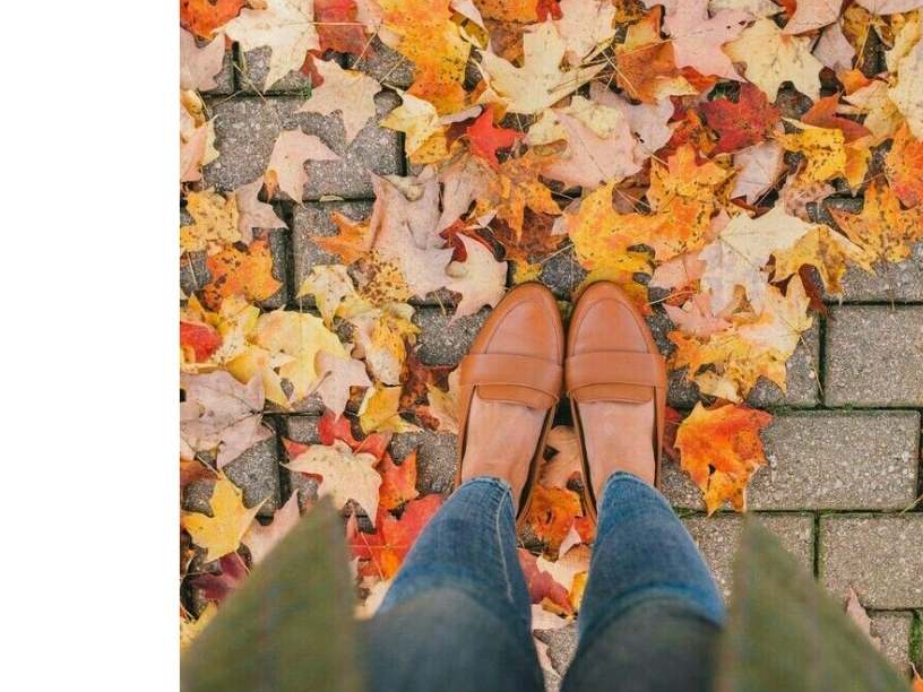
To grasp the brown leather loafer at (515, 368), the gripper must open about 10.1 centimetres.
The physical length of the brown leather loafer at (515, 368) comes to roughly 24.6 centimetres.
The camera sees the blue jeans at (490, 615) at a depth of 79.7 centimetres.
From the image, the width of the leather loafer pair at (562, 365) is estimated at 20.4 centimetres.
